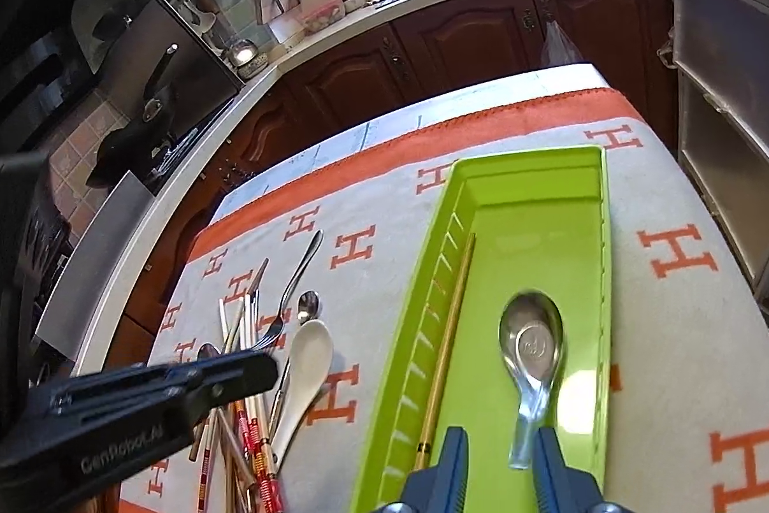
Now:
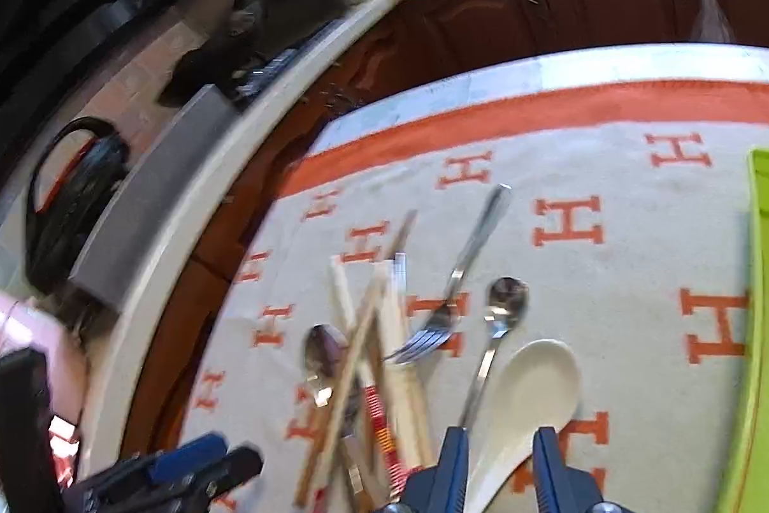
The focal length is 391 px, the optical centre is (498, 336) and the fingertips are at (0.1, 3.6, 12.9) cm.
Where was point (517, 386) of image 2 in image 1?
[303, 355]
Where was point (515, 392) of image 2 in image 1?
[302, 360]
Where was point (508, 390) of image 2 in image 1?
[298, 359]
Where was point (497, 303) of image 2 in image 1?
[303, 309]
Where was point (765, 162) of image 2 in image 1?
[476, 167]
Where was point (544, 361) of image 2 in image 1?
[315, 336]
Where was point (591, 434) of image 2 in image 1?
[349, 380]
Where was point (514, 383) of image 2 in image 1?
[301, 354]
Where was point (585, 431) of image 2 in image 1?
[345, 378]
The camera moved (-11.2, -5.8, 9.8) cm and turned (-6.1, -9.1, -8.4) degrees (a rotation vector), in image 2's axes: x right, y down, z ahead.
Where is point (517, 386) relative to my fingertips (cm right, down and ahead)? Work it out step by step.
Match in image 1: (303, 355)
Lens distortion: too large to triangulate
Depth by eye ≈ 19.4 cm
Right of the camera = (x - centre x) * depth / focal length = (517 - 498) * 19.4 / 391 = 0.9 cm
Down from the camera = (y - centre y) * depth / focal length = (386 - 336) * 19.4 / 391 = 2.5 cm
Offset = (right, down, depth) - fingertips = (0.9, 2.5, 19.4) - (0.1, 3.6, 12.9) = (0.8, -1.1, 6.5) cm
Would closing now pinch that exact spot? no
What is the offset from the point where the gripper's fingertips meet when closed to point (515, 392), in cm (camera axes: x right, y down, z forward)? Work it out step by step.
Match in image 1: (302, 360)
Lens distortion: too large to triangulate
Depth by eye ≈ 19.4 cm
Right of the camera = (x - centre x) * depth / focal length = (515 - 498) * 19.4 / 391 = 0.8 cm
Down from the camera = (y - centre y) * depth / focal length = (392 - 336) * 19.4 / 391 = 2.8 cm
Offset = (right, down, depth) - fingertips = (0.8, 2.8, 19.4) - (0.1, 3.6, 12.9) = (0.7, -0.8, 6.5) cm
Would closing now pinch that exact spot? no
